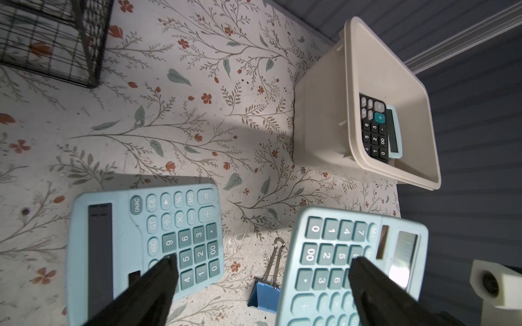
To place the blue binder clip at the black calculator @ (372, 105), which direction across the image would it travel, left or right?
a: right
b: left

a

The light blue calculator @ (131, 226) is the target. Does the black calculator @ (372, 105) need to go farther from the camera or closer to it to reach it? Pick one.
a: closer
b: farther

a

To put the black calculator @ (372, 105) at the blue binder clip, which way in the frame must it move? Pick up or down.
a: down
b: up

a

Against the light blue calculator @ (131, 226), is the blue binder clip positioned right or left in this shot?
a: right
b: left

a

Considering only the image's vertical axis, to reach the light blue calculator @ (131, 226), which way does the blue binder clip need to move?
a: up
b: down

a

